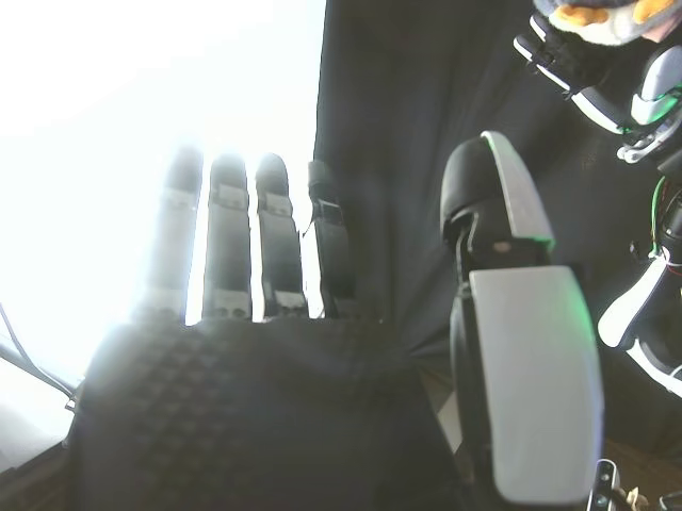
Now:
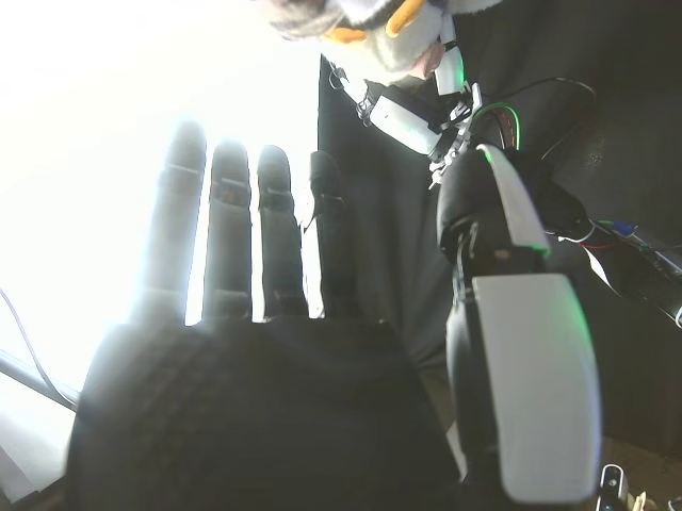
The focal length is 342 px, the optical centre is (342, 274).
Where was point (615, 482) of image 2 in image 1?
[608, 477]
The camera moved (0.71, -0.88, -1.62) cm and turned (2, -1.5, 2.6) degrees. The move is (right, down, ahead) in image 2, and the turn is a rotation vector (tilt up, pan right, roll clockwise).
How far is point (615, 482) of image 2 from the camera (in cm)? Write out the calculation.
Same point in image 1: (608, 477)
Lens distortion: too large to triangulate
Estimated depth ≈ 31.9 cm
